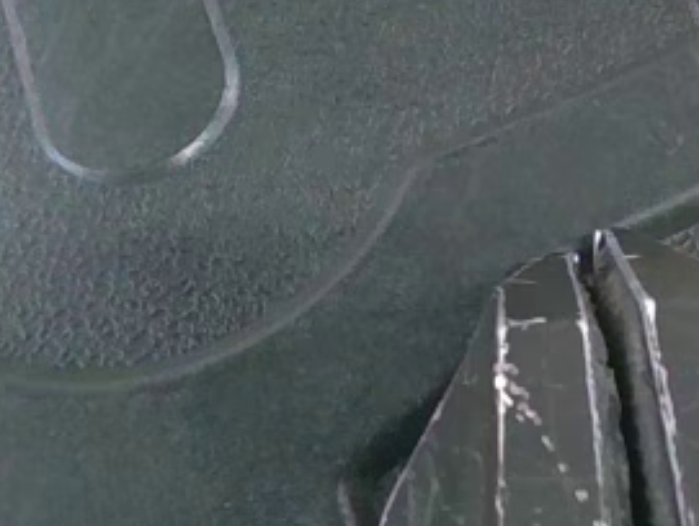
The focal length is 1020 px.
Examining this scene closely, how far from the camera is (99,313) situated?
0.10 metres

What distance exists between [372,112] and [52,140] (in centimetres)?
3.3

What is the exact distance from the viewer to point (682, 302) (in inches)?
3.01

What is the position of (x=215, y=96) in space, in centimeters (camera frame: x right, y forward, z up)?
(-1.3, 10.7, 1.7)

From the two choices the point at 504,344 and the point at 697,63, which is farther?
the point at 697,63

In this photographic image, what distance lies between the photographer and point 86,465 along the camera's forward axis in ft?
0.30

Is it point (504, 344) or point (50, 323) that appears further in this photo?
point (50, 323)

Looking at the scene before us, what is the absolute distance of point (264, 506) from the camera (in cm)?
8.8

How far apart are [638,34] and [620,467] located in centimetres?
5.3

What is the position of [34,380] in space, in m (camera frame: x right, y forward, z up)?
(-0.028, 0.097, -0.010)

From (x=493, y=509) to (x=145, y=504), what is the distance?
0.04m

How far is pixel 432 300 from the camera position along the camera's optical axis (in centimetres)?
9.3

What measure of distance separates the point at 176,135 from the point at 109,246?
0.043ft

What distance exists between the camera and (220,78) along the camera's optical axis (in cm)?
10.8

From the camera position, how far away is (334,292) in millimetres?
95

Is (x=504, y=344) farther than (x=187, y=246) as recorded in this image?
No

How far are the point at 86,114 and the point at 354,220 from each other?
3.1 centimetres

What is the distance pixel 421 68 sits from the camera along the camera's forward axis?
10.4cm

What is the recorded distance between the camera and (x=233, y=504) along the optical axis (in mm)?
88

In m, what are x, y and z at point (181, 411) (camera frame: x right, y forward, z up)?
(-0.014, 0.093, -0.013)

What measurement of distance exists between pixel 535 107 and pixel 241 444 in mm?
43
